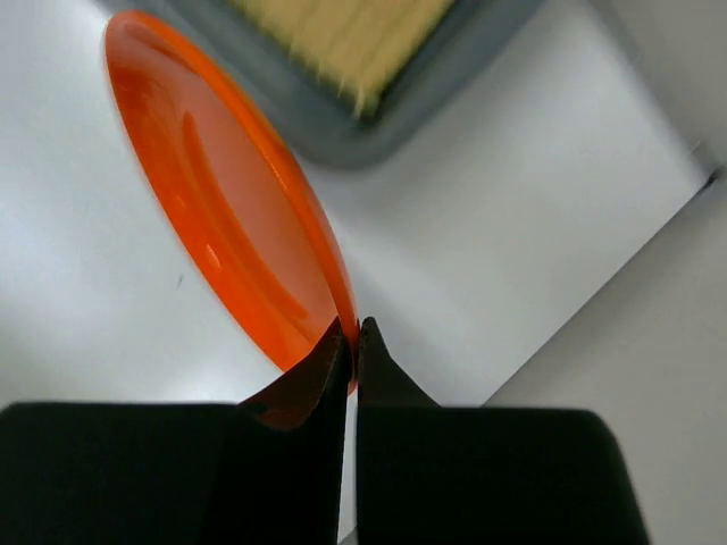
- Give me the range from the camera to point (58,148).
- 39.1 cm.
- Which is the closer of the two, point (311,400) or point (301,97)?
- Point (311,400).
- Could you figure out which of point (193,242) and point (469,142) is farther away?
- Point (469,142).
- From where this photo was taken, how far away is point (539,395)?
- 45.8 cm.
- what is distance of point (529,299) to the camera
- 48.8 cm.
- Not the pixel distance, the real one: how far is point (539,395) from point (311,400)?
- 43.3 cm.
